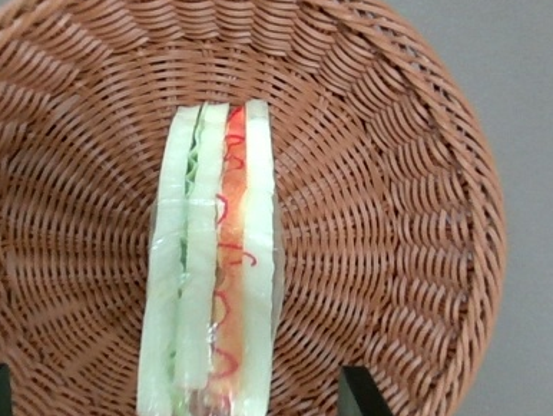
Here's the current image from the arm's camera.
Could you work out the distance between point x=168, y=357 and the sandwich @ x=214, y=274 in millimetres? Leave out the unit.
37

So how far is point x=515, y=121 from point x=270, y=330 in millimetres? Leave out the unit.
198

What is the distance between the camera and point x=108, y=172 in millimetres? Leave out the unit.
289

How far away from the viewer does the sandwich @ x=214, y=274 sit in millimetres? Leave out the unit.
217

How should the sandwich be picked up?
Grip it gently across its sides so the soft layers don't get squashed.

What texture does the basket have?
Woven, wicker-like strands

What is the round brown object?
It is a woven basket.

